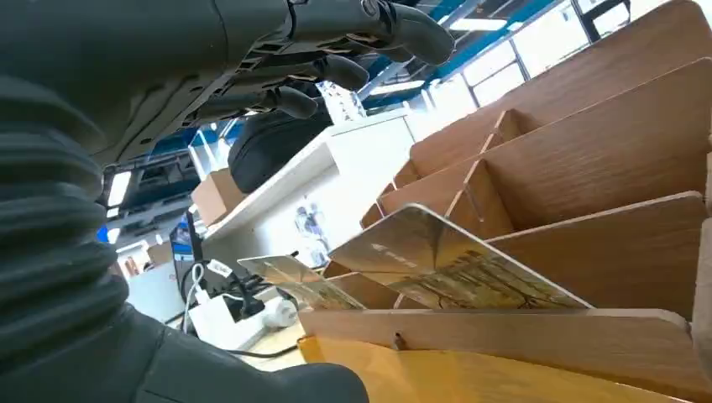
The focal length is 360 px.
> In terms of distance from the camera, does the spot at column 469, row 133 exceed the spot at column 374, row 357? Write 1 for yes and 0 for no.
1
> Ranking the spot at column 673, row 280 and the spot at column 457, row 363 by distance from the camera, which comes out farther?
the spot at column 457, row 363
> From the camera, how far is the spot at column 438, row 275?
98 mm
> Range to the spot at column 620, row 192?
149 mm
> how far is it the spot at column 374, row 357 to the spot at column 673, row 280
112 mm
> Let me know the depth of the spot at column 588, row 133.
151 mm
